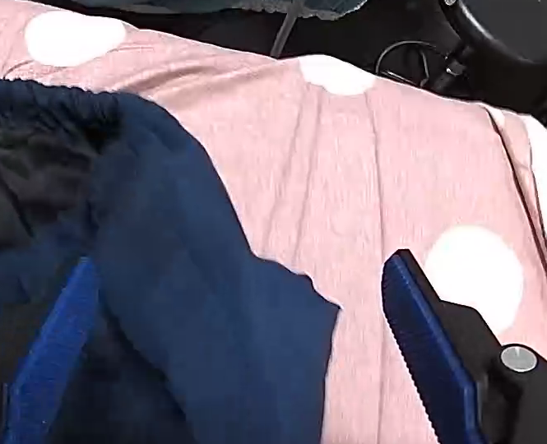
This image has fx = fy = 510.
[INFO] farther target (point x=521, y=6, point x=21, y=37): point x=521, y=6
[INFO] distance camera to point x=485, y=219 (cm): 32
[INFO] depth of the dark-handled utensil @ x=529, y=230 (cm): Not in the image
